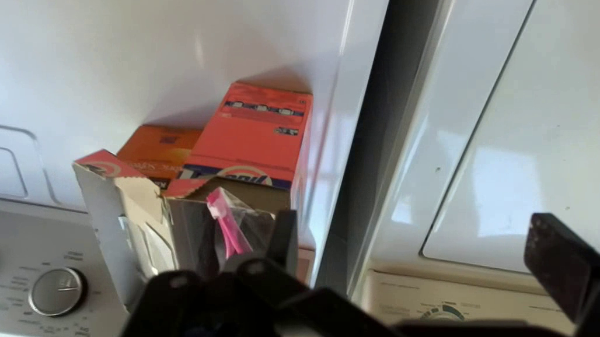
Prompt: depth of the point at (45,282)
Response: approximately 61.9 centimetres

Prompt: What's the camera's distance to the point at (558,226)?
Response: approximately 13.5 centimetres

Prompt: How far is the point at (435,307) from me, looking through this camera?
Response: approximately 63.9 centimetres

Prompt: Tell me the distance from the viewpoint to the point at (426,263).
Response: approximately 68.2 centimetres

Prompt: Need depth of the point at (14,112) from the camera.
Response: approximately 59.2 centimetres

